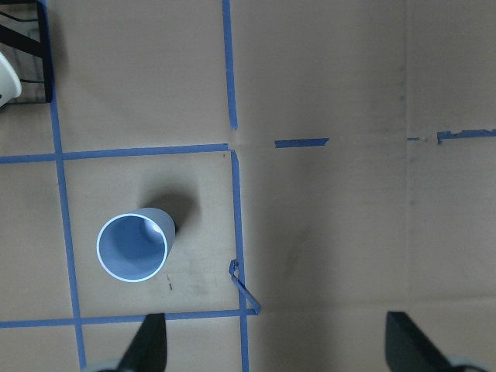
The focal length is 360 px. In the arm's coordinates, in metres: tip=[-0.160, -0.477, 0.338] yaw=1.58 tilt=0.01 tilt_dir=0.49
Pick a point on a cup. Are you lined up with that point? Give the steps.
Cup: pixel (135, 240)
Spot straight below the gripper: (257, 200)
Gap right in the picture ≈ -0.167 m
Gap up in the picture ≈ -0.050 m
Picture right, in the arm's axes = (cos(yaw), sin(yaw)) = (cos(1.58), sin(1.58)) = (-0.009, 1.000)
Picture up, in the arm's axes = (-sin(yaw), cos(yaw)) = (-1.000, -0.009)
Move = gap right × picture right + gap up × picture up = -0.167 × (-0.009, 1.000) + (-0.050) × (-1.000, -0.009) = (0.052, -0.167) m
Target = tip + move = (-0.160, -0.477) + (0.052, -0.167) = (-0.108, -0.644) m
Length of the move = √(0.052² + (-0.167)²) = 0.175 m
Lined up (within 0.02 m)? 0.175 ≥ 0.02, so no
